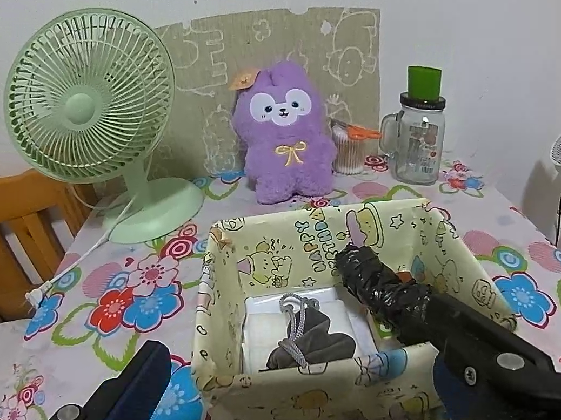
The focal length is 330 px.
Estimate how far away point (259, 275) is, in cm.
30.5
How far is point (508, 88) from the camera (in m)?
0.555
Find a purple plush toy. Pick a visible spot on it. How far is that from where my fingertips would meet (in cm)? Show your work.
Where the fingertips would meet: pixel (299, 337), depth: about 13.1 cm
Purple plush toy: pixel (288, 133), depth: about 45.0 cm
Forward = object depth - fingertip depth = 45.0 - 13.1 = 31.9 cm
Right of the fingertips: about -1.5 cm
Down from the fingertips: about -20.2 cm
Distance = sqrt(forward^2 + right^2 + down^2) = sqrt(31.9^2 + (-1.5)^2 + (-20.2)^2) = 37.8 cm
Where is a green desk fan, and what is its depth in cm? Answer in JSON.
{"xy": [91, 111], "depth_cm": 27.9}
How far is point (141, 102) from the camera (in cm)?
31.1
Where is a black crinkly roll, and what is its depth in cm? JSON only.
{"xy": [375, 283], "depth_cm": 25.9}
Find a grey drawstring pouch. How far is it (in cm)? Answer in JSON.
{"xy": [318, 343], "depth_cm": 21.5}
